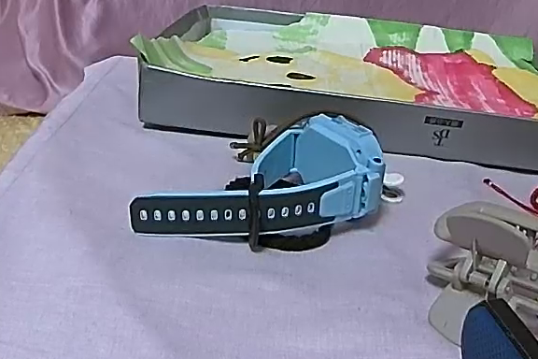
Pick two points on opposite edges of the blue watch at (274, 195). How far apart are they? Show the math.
True span ≈ 9.1 cm
Endpoints: (189, 235), (379, 147)
Span in the image = √((379 - 189)² + (235 - 147)²) = 209 px
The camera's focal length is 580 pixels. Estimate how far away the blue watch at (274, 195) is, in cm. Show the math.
Depth = focal length · true span / span in the image = 580 · 9.1 / 209 = 25.3 cm
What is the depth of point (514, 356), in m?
0.087
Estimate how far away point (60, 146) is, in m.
0.309
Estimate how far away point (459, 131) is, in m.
0.317
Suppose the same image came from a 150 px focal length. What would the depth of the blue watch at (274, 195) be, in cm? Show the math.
Depth = focal length · true span / span in the image = 150 · 9.1 / 209 = 6.5 cm
